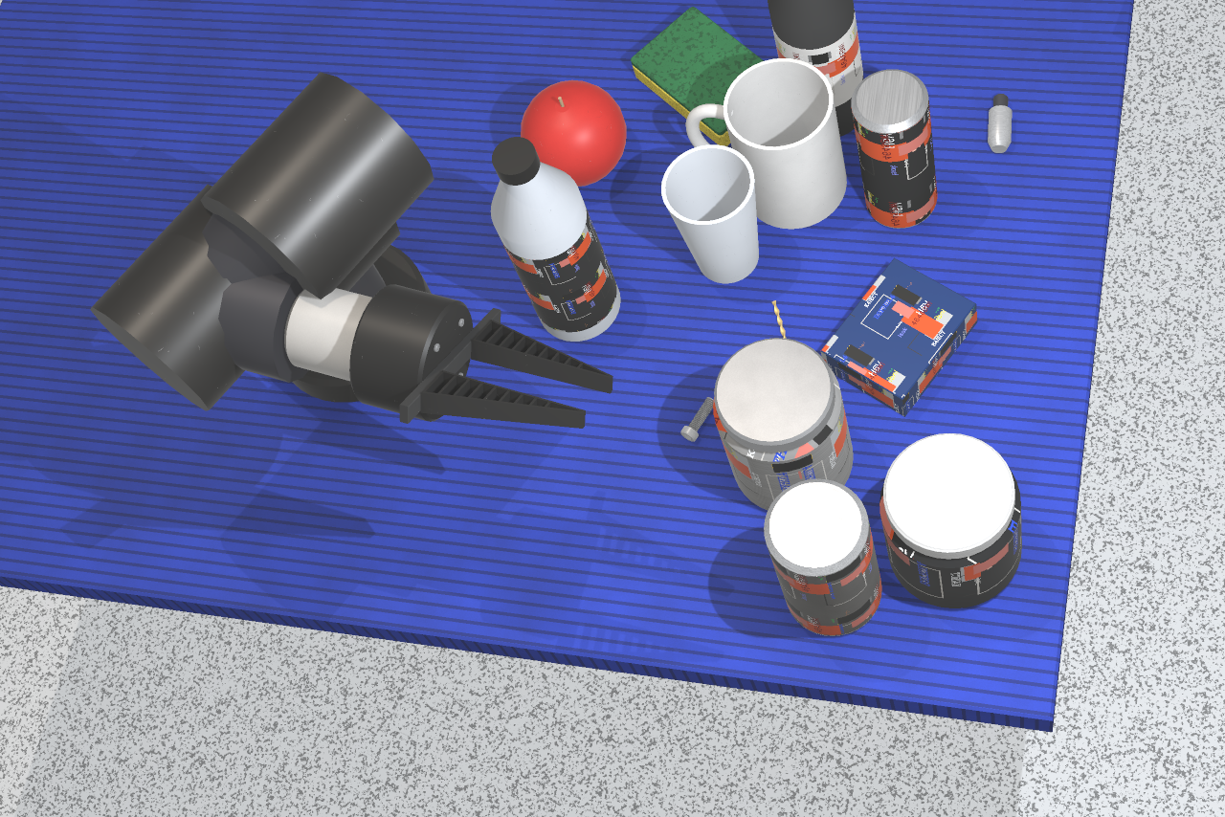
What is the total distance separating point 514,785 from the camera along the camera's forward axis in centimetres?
205.6

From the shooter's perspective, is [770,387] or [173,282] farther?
[770,387]

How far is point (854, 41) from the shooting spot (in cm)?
137.9

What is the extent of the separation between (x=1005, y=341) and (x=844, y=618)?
24.8 centimetres

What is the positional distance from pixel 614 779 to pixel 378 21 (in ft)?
2.850

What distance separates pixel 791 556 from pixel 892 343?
22.4cm

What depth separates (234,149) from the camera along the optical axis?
157.1 centimetres

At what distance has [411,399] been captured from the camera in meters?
1.110

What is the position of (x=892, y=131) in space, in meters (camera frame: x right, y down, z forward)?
(0.191, -0.189, 1.297)

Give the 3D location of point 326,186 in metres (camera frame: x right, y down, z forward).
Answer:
(-0.170, -0.133, 1.133)

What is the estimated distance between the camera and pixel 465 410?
111.8 cm

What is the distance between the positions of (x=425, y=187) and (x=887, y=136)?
1.080ft

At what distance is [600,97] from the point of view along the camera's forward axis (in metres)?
1.439

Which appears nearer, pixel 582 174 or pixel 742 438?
pixel 742 438

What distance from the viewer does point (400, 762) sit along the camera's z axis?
209.4 centimetres

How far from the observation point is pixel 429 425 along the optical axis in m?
1.420

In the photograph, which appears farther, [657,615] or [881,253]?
[881,253]

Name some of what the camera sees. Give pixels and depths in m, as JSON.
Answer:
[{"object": "bolt", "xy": [698, 421], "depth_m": 1.366}, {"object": "can", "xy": [895, 147], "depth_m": 1.313}]
